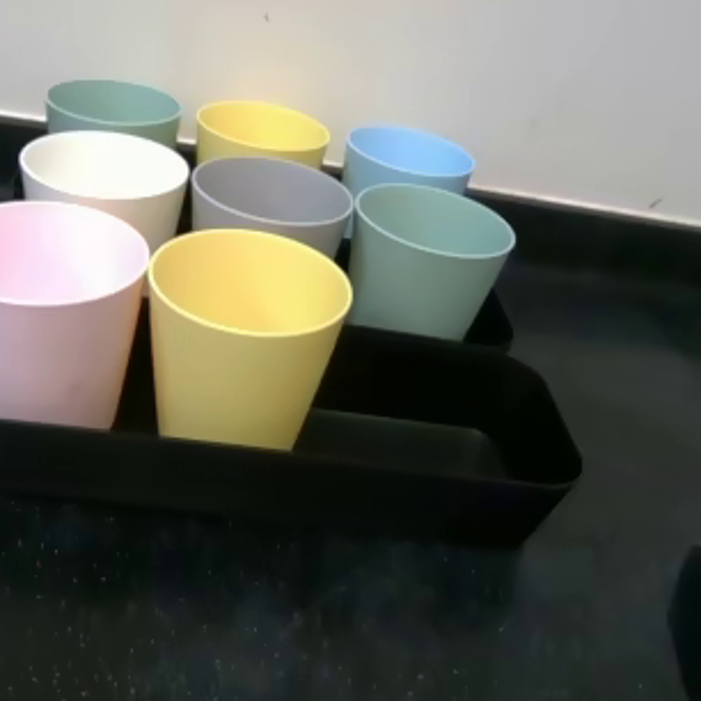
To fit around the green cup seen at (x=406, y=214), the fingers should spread 66 mm.
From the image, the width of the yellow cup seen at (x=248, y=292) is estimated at 65 mm.
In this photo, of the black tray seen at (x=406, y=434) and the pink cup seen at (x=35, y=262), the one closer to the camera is the pink cup.
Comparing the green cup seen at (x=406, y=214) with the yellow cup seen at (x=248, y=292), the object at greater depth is the green cup.
